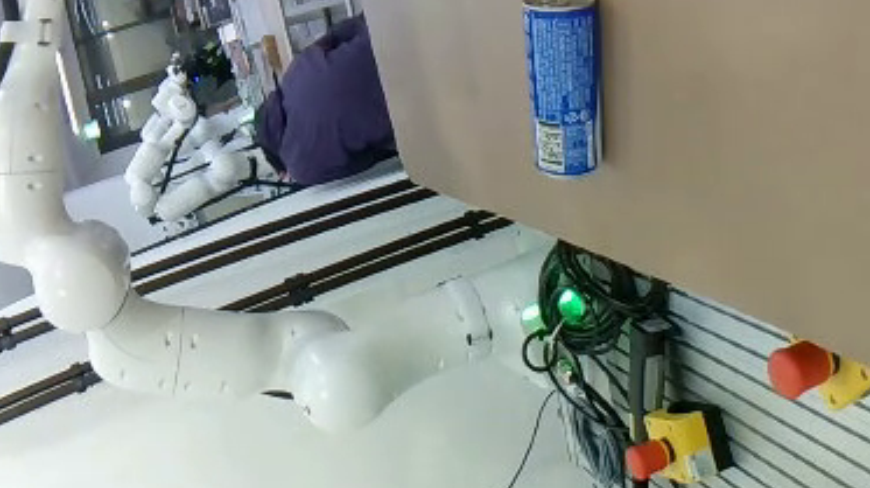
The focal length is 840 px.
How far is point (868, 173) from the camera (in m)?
0.390
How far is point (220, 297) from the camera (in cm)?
168.3
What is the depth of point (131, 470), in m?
1.650
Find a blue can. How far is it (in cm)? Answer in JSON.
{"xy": [560, 85], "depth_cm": 58.1}
